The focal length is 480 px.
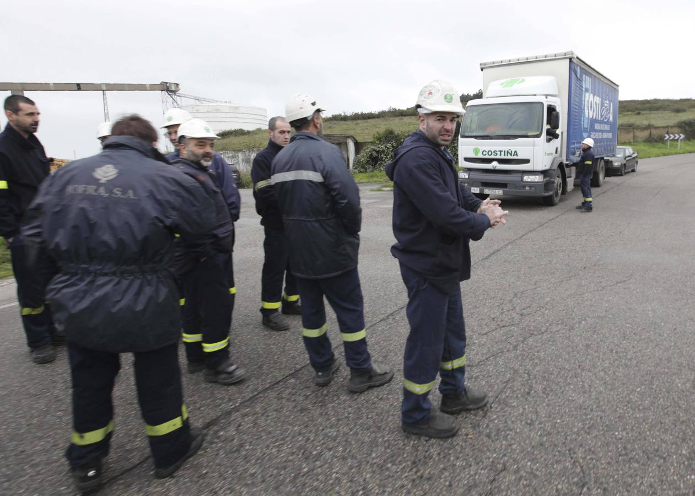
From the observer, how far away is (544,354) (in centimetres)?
391

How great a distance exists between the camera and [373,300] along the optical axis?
5.50 metres

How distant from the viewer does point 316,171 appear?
129 inches

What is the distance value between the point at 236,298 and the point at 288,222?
2.66 meters

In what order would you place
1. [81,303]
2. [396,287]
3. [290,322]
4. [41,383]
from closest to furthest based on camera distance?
[81,303] → [41,383] → [290,322] → [396,287]

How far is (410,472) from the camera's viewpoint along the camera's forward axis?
2.61m

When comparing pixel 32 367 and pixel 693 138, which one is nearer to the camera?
pixel 32 367

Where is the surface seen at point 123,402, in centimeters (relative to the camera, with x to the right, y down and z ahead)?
(-164, 113, 349)

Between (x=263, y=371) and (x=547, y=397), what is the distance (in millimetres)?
2145

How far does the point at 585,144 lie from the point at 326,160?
34.6ft

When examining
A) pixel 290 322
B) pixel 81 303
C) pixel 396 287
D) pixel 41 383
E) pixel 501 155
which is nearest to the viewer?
pixel 81 303

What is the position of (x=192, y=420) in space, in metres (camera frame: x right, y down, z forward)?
(-1.04, 1.16, 3.21)

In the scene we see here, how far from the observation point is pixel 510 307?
5.09m

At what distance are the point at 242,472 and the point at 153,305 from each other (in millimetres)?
1079

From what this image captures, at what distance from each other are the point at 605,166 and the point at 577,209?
33.8 ft

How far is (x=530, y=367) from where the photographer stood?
371 cm

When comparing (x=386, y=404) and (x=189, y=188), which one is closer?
(x=189, y=188)

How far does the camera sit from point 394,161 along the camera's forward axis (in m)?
2.75

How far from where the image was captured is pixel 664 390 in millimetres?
3318

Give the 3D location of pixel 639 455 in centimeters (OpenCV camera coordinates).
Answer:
(162, 115, 265)

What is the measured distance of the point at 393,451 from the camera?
2787 millimetres

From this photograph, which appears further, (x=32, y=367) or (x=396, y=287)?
(x=396, y=287)

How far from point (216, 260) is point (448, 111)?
2.02 meters
